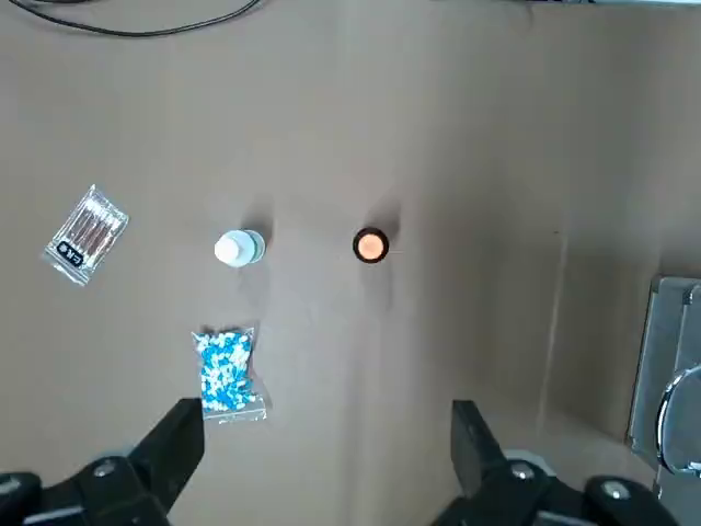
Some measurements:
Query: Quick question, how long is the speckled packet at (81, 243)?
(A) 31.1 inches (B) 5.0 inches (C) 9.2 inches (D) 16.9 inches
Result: B
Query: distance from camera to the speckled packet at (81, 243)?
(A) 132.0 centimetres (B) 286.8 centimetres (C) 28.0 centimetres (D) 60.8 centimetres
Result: D
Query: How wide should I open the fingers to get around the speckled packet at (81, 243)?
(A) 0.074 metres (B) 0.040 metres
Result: A
